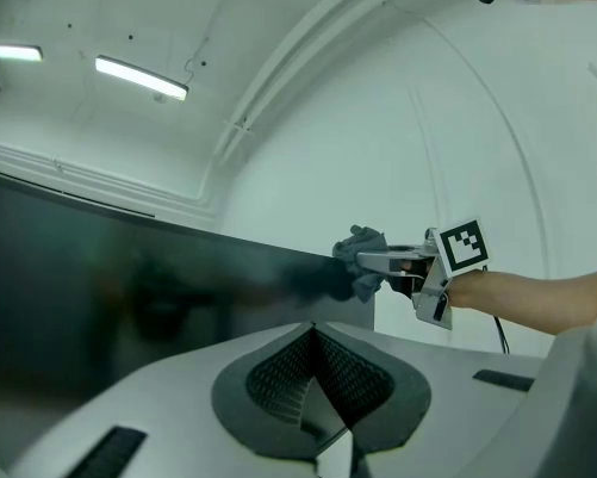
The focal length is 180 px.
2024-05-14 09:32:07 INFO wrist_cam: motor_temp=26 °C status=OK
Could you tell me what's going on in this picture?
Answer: In a white-walled room, someone's arm works a hand-held gripper with a square black-and-white marker, pressing a bunched grey cloth against a large dark glossy panel that looks like a screen.
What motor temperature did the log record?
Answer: 26 °C
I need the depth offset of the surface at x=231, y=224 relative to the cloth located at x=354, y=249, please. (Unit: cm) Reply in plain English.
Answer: The camera's distance to the surface at x=231, y=224 is greater than its distance to the cloth located at x=354, y=249 by 217.4cm.
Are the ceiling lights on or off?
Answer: They're on.
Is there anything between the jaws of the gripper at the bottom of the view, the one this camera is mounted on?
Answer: No, its dark textured jaws don't appear to be holding anything.
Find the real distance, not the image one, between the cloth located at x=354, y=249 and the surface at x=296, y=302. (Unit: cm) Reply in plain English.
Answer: The cloth located at x=354, y=249 and the surface at x=296, y=302 sit about 12.9cm from each other.
